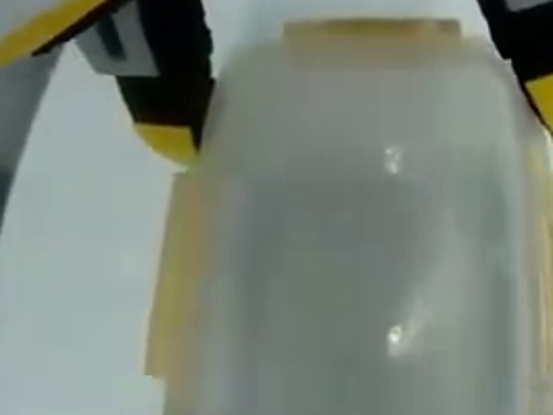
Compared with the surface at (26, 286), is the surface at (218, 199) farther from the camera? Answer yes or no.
no
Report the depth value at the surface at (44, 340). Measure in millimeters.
about 210 millimeters
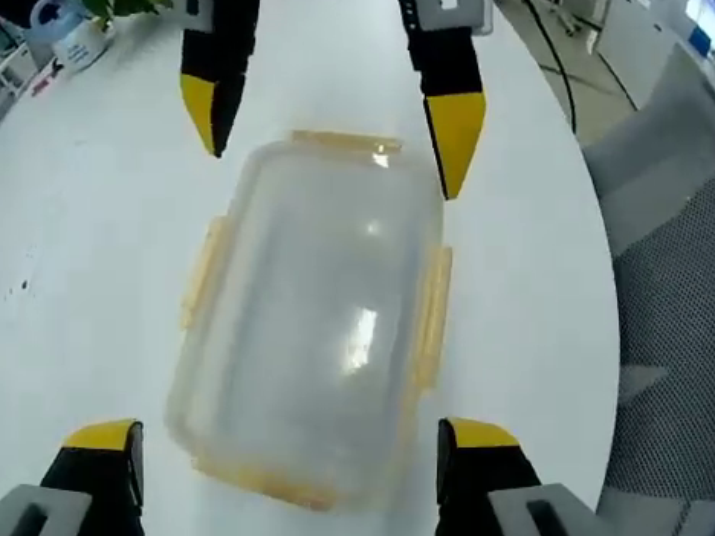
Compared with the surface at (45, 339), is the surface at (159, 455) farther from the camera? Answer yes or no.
no
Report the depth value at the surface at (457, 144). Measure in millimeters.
about 112 millimeters
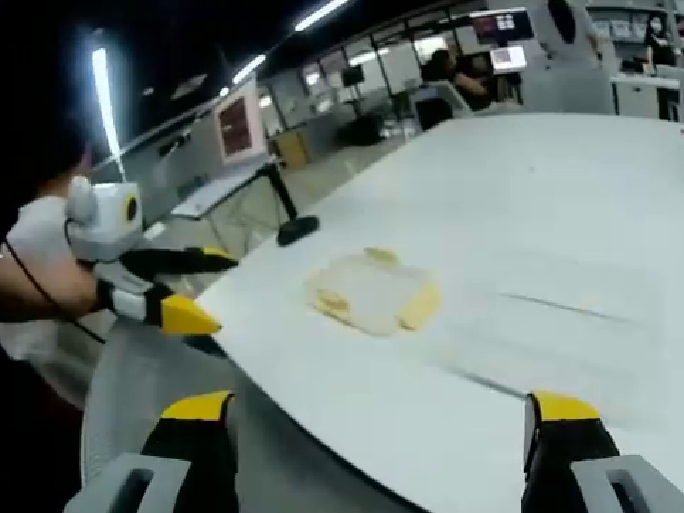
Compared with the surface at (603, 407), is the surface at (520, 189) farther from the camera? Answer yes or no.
yes
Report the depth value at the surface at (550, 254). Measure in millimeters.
about 305 millimeters
